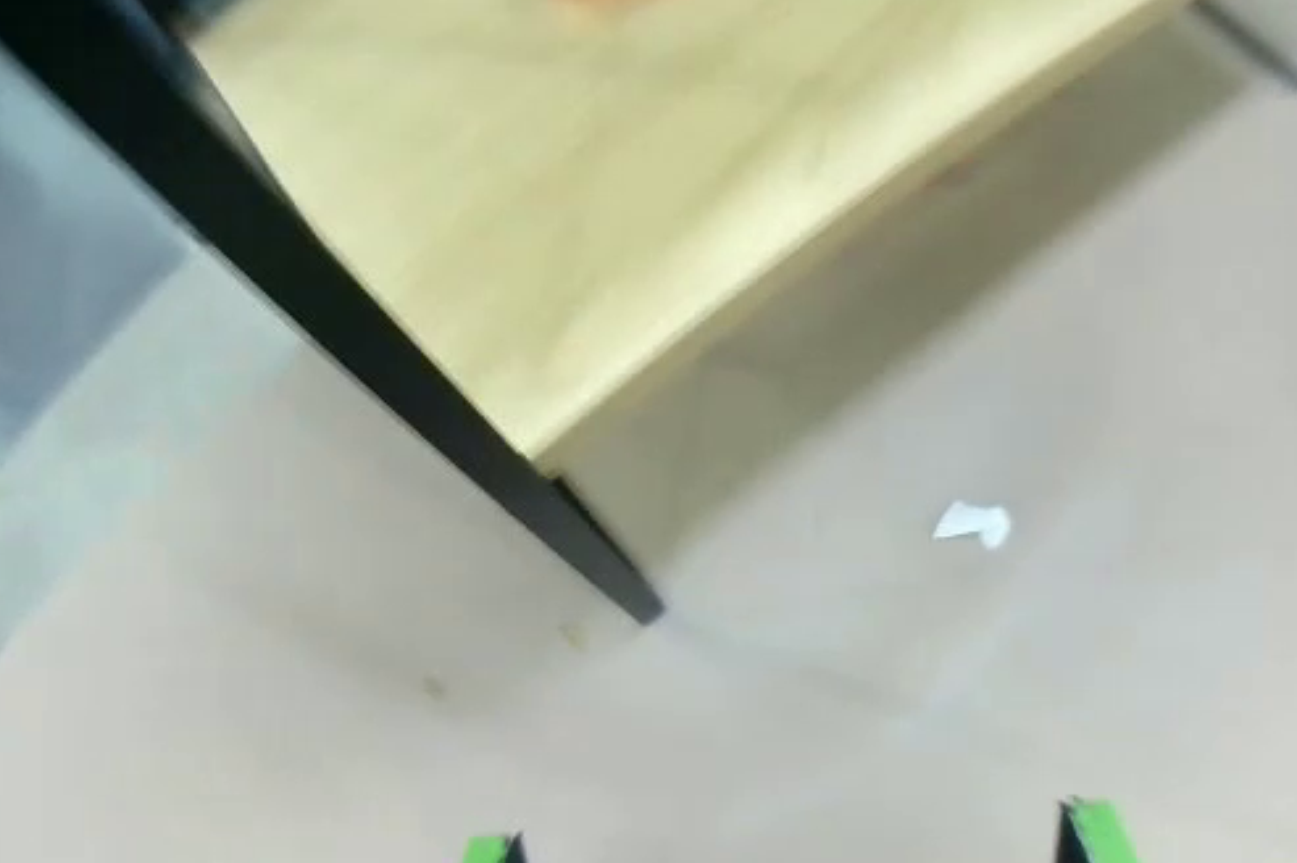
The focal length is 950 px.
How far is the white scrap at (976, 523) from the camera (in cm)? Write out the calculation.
Real size ≈ 2.6 cm
Edges: (944, 517), (1011, 530)
Size in the image = √((1011 − 944)² + (530 − 517)²) = 68 px
Depth = focal length × real size ÷ size in the image = 950 × 2.6 ÷ 68 = 36.3 cm
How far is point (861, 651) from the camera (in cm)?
33.8
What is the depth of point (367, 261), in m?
0.209
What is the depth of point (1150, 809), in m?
0.312
